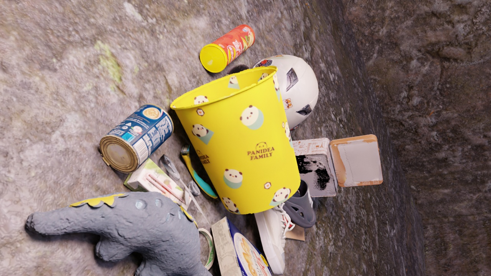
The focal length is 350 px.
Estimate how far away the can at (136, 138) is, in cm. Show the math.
Edges: (107, 165), (164, 110)
Actual size across the line of sight: about 13.5 cm
Size in the image = sqrt((164 - 107)^2 + (165 - 110)^2) = 79 px
Depth = focal length * actual size / size in the image = 350 * 13.5 / 79 = 59.8 cm
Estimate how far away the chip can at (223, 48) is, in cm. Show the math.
Edges: (202, 65), (254, 32)
Actual size across the line of sight: about 16.4 cm
Size in the image = sqrt((254 - 202)^2 + (65 - 32)^2) = 62 px
Depth = focal length * actual size / size in the image = 350 * 16.4 / 62 = 92.6 cm
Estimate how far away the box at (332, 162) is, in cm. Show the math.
Edges: (297, 164), (380, 164)
Actual size across the line of sight: about 24.8 cm
Size in the image = 380 - 297 = 83 px
Depth = focal length * actual size / size in the image = 350 * 24.8 / 83 = 104.6 cm
